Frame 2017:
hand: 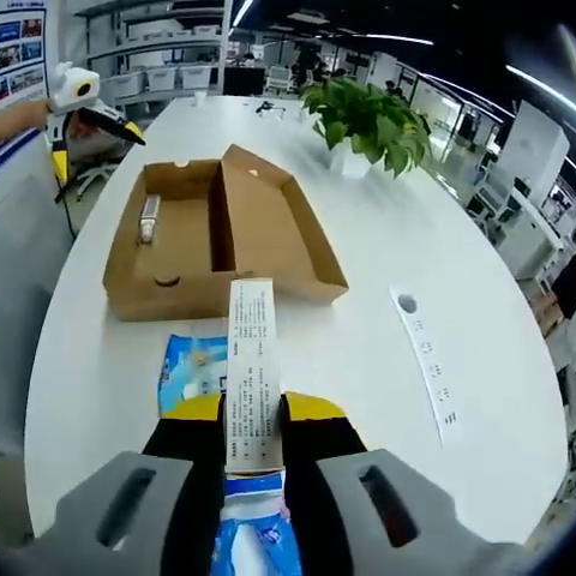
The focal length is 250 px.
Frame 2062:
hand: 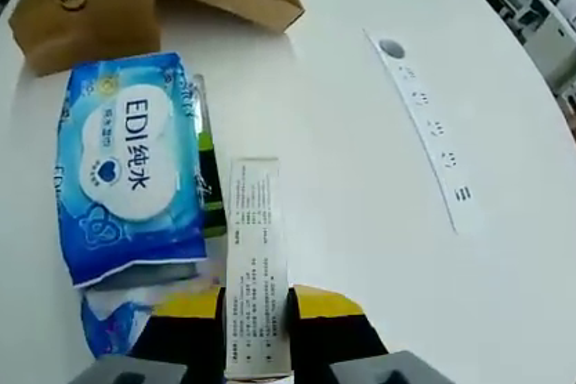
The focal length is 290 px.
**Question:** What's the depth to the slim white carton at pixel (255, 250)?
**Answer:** 12.8 centimeters

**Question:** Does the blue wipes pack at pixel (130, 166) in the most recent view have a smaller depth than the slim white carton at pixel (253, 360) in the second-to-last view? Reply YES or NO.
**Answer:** NO

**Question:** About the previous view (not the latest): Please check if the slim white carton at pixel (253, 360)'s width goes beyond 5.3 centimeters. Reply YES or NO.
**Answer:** NO

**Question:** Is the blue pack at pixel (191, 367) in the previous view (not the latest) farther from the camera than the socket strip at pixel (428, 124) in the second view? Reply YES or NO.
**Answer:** NO

